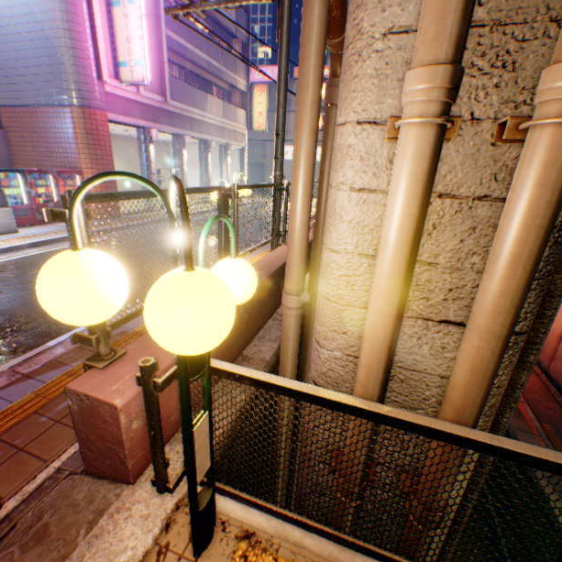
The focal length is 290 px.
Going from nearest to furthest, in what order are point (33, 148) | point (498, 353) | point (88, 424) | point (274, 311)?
point (498, 353)
point (88, 424)
point (274, 311)
point (33, 148)

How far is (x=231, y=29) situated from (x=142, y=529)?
2657 cm

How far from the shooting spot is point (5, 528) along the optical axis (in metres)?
2.03

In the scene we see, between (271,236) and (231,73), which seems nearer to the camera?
(271,236)

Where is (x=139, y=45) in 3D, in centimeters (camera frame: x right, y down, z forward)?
(-575, -958, 1196)

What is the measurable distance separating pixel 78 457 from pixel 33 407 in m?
1.01

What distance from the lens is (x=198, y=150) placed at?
87.7 feet

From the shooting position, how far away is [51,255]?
345 inches

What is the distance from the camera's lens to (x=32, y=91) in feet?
40.3

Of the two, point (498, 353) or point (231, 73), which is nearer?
point (498, 353)

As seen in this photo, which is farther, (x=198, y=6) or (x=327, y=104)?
(x=198, y=6)

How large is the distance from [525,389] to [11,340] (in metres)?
18.1

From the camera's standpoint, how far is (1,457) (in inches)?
101

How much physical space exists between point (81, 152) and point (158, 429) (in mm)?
14628

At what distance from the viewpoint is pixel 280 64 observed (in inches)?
210

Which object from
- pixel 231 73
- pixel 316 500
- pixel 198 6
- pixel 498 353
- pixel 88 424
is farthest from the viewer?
pixel 231 73

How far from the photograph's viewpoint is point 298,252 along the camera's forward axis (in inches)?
101

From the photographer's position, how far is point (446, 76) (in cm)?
126

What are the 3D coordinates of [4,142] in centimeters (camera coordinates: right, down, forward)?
(-1281, -639, 1345)

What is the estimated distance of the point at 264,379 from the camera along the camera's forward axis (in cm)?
176

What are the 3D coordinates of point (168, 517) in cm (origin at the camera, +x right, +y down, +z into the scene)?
(-78, 164, 201)

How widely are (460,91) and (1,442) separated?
4.50 meters

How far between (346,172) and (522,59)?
949 millimetres
